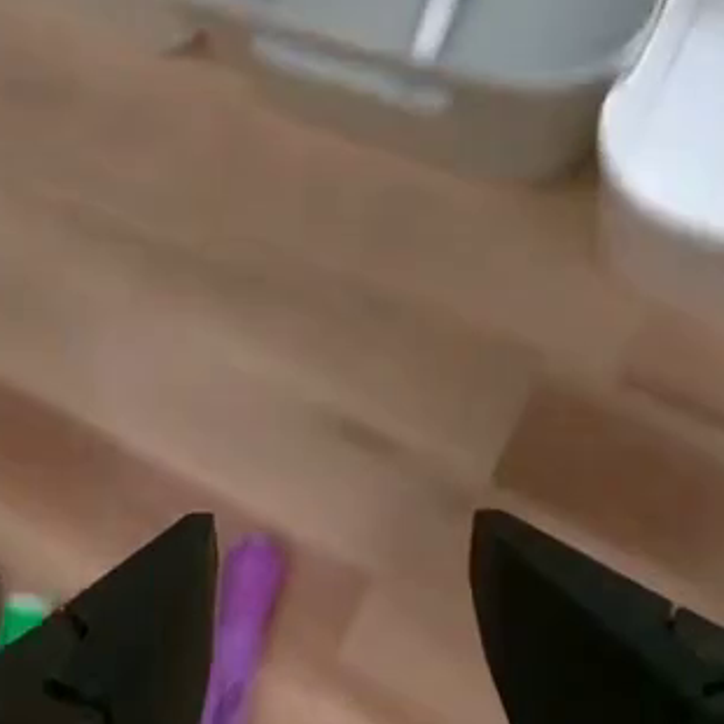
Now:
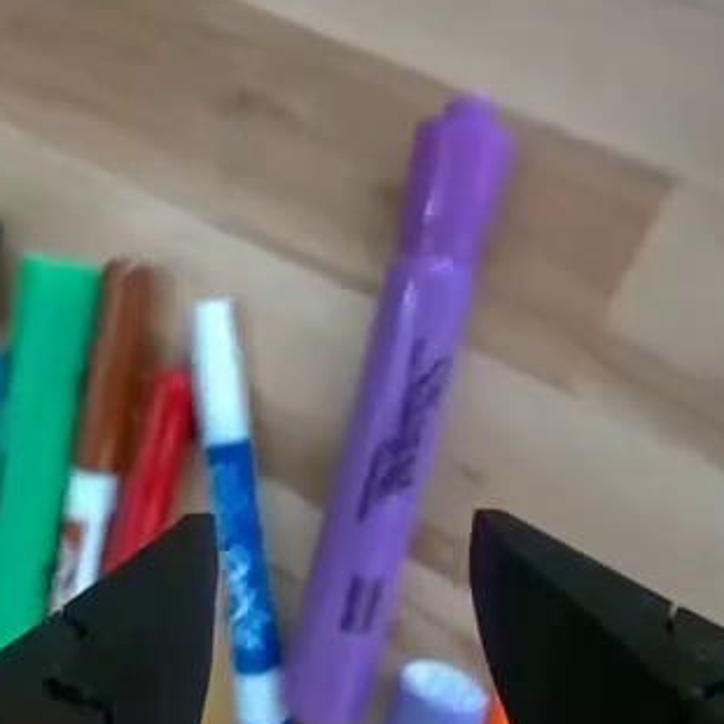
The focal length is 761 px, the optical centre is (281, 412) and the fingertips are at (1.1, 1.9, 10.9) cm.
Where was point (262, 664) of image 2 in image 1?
out of view
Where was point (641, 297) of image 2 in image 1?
[358, 644]
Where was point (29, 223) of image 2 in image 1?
[13, 567]
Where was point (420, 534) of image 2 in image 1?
out of view
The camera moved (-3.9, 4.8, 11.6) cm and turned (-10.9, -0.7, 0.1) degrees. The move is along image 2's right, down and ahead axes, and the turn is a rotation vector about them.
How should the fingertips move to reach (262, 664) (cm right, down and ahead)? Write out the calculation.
In image 1: out of view, so can't triangulate
Depth ~ 15.9 cm
Right of the camera = (x - centre x) * depth / focal length = (262 - 281) * 15.9 / 761 = -0.4 cm
Down from the camera = (y - centre y) * depth / focal length = (664 - 412) * 15.9 / 761 = 5.3 cm
Offset = (right, down, depth) - fingertips = (-0.4, 5.3, 15.9) - (1.1, 1.9, 10.9) = (-1.5, 3.4, 5.0) cm
Between the fingers? no
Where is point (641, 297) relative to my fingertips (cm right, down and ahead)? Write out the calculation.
In image 1: (358, 644)
Lens distortion: small
Corrected for the turn = (358, 644) rotated by (10.9, 0.7, -0.1) degrees = (365, 493)
Shift in x = 365 - 641 = -276 px
Pixels from centre = 365 - 281 = 84 px
Depth = (focal length * move right - pixels from centre * move ahead) / shift = (761 * (-3.9) - 84 * 11.6) / (-276) = (-2967.9 - 974.4) / (-276) = -3942.3 / (-276) = 14.3 cm
Right of the camera = (x - centre x) * depth / focal length = (641 - 281) * 14.3 / 761 = 6.8 cm
Down from the camera = (y - centre y) * depth / focal length = (297 - 412) * 14.3 / 761 = -2.2 cm
Offset = (right, down, depth) - fingertips = (6.8, -2.2, 14.3) - (1.1, 1.9, 10.9) = (5.7, -4.1, 3.4) cm
Between the fingers? no
